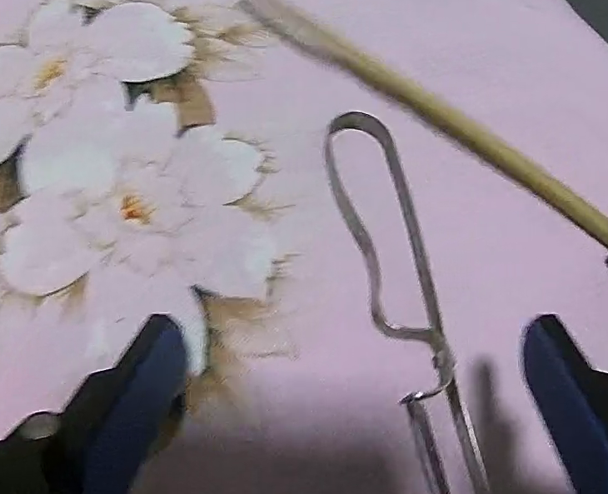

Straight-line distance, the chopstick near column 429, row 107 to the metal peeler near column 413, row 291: 3 inches.
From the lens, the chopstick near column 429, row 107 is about 7 inches away.
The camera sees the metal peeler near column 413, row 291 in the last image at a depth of 6 inches.
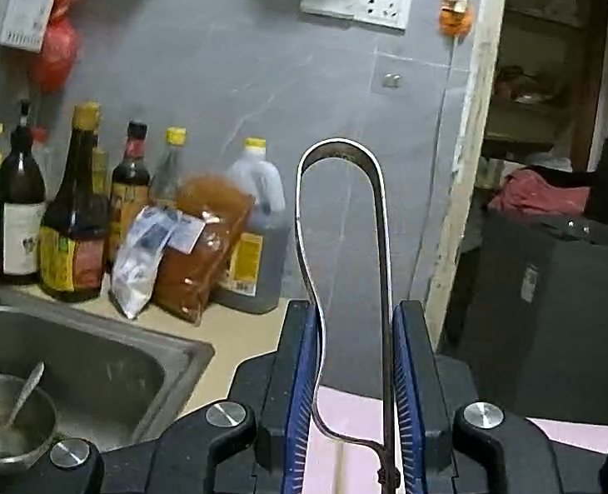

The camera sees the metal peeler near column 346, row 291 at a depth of 33 inches.
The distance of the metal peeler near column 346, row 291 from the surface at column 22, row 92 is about 25 inches.
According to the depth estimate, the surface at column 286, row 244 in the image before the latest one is 6 inches from the camera.
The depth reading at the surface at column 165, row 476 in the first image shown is 5 inches.
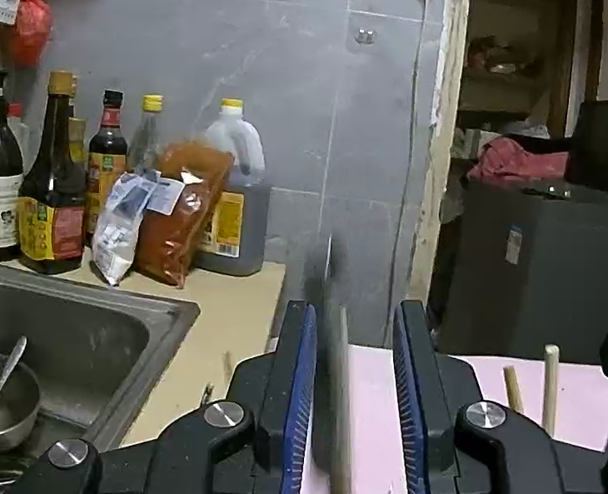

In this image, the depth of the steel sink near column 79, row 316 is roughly 23 inches.
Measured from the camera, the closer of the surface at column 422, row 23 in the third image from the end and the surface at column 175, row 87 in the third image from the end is the surface at column 175, row 87 in the third image from the end.
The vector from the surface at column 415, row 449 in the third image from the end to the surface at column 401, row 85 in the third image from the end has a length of 5 inches.
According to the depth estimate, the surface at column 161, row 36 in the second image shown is 30 inches from the camera.
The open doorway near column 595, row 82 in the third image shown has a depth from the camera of 67 inches.
